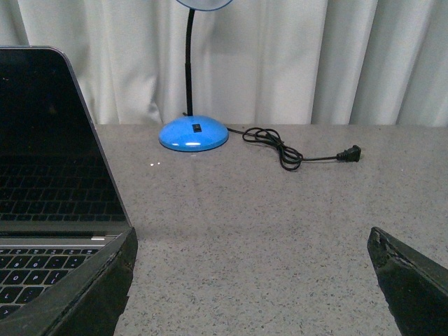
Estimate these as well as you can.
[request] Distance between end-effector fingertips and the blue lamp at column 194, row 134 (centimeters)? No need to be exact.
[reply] Around 45 cm, I'd say.
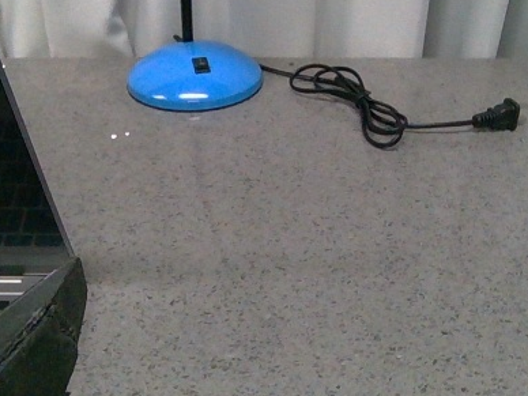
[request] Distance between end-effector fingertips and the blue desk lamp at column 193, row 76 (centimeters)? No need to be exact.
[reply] Around 45 cm, I'd say.
